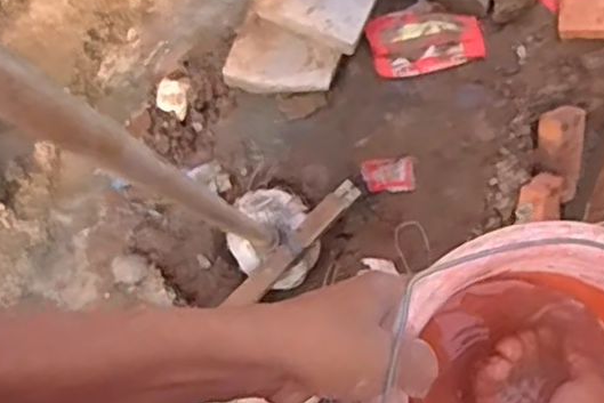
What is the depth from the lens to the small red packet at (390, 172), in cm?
146.8
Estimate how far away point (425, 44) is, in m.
1.53
